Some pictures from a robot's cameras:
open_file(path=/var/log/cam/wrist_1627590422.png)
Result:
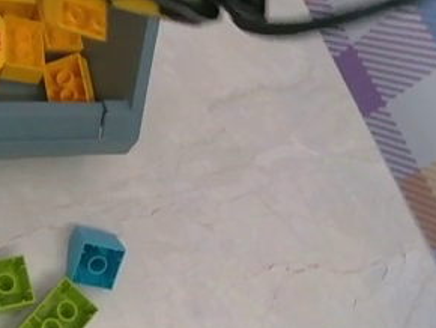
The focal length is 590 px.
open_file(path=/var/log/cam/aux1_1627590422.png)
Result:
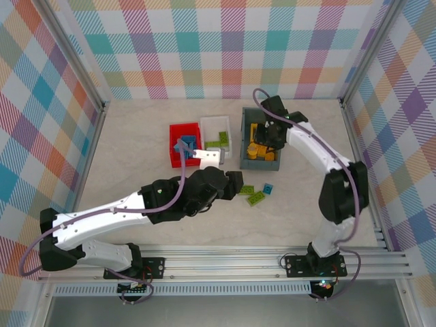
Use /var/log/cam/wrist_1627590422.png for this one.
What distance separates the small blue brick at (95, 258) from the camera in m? 0.394
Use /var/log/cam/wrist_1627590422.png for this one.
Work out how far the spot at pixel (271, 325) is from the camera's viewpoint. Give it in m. 0.482
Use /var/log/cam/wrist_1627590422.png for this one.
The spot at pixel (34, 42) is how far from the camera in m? 0.444
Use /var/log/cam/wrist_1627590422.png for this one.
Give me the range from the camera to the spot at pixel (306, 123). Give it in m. 0.625
